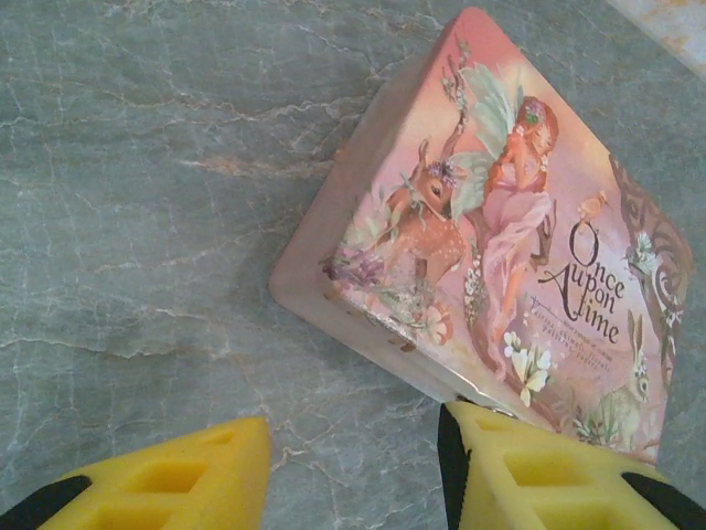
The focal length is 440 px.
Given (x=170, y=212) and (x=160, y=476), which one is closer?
(x=160, y=476)

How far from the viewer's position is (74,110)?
0.682ft

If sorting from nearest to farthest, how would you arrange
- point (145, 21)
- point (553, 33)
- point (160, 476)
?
point (160, 476), point (145, 21), point (553, 33)

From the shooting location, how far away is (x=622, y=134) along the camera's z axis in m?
0.44

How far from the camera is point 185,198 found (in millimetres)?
229

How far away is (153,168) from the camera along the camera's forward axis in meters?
0.22

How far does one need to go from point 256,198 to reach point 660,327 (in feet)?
0.88

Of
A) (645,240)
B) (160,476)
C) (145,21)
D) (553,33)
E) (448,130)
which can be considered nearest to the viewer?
(160,476)

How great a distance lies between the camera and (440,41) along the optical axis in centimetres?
22.0

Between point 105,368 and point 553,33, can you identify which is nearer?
point 105,368

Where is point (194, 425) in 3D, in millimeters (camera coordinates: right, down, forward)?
(-77, 81, 218)

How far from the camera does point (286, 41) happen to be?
0.27 m

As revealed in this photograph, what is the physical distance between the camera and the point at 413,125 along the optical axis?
0.645ft

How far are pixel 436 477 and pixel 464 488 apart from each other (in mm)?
242

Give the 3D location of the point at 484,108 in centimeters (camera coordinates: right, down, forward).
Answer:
(7.0, -8.0, 22.1)

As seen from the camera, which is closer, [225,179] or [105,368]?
[105,368]

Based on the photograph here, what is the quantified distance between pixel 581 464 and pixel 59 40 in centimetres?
26.5

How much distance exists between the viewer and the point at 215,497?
6.1 centimetres

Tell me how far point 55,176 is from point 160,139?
52 mm

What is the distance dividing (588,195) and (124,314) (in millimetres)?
265

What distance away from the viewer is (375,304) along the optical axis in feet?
0.58

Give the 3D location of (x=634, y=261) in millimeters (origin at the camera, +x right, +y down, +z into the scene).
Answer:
(182, -3, 273)
